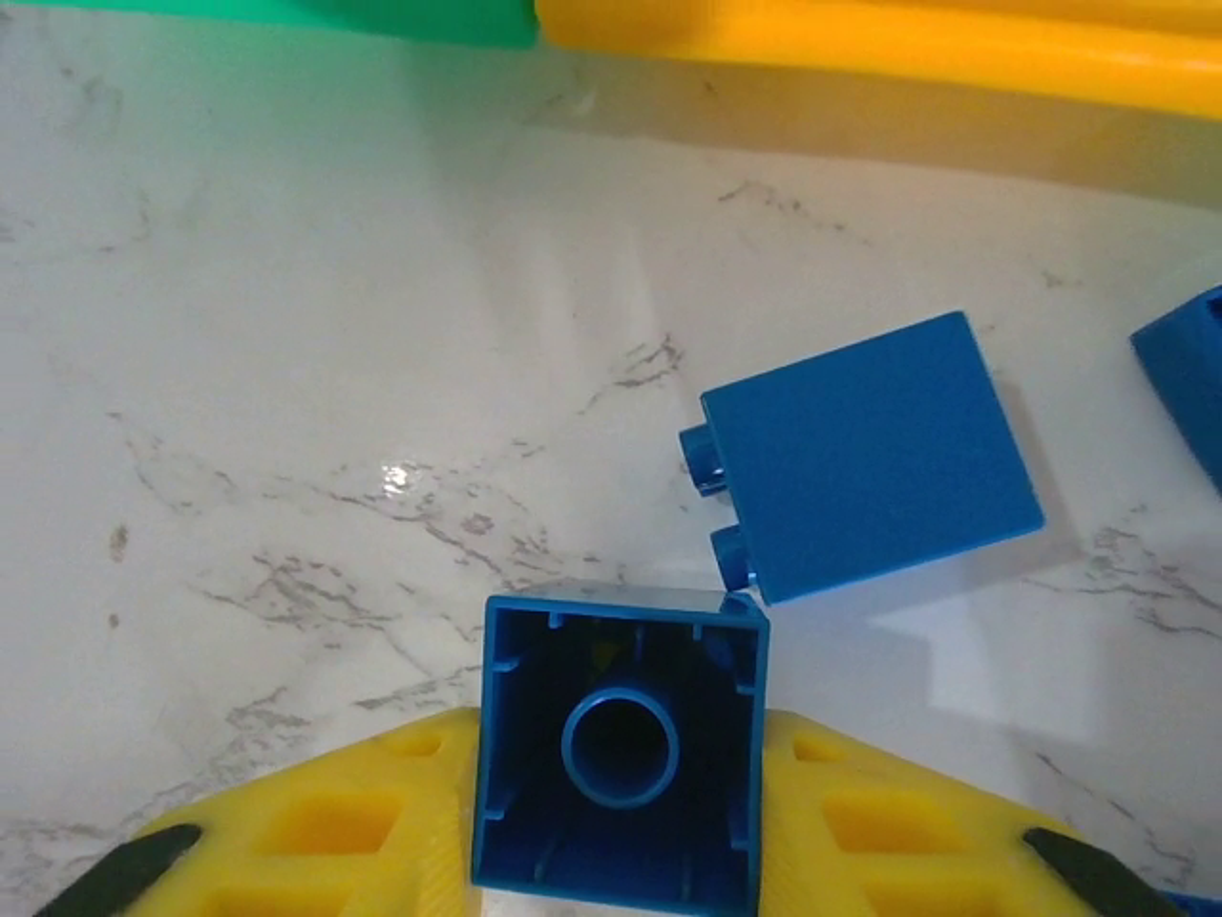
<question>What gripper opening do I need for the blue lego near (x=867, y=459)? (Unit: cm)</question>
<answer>3.8cm</answer>
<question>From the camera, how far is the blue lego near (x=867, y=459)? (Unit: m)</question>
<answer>0.103m</answer>
